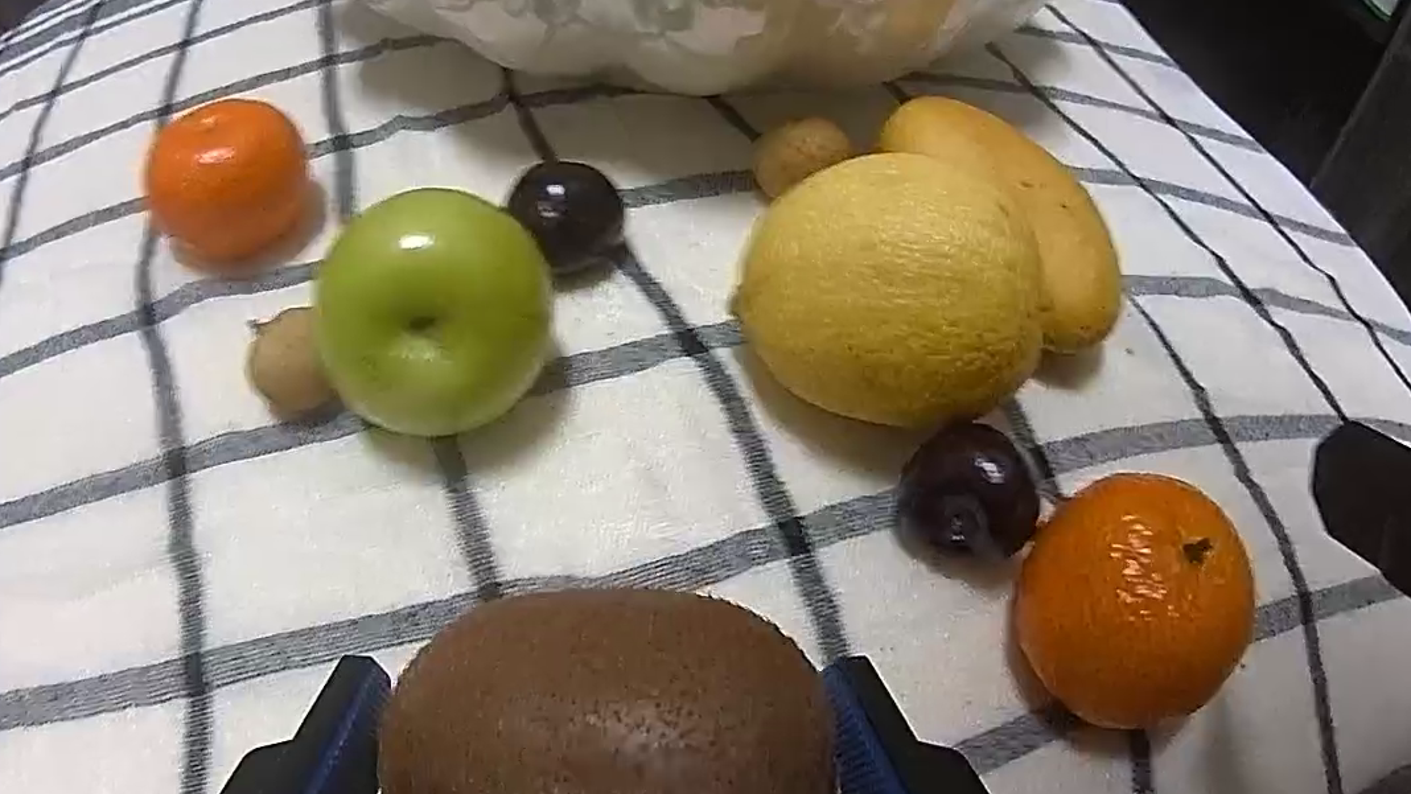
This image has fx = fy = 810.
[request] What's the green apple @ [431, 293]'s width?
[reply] 4.4 centimetres
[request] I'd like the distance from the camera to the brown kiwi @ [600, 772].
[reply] 8.5 centimetres
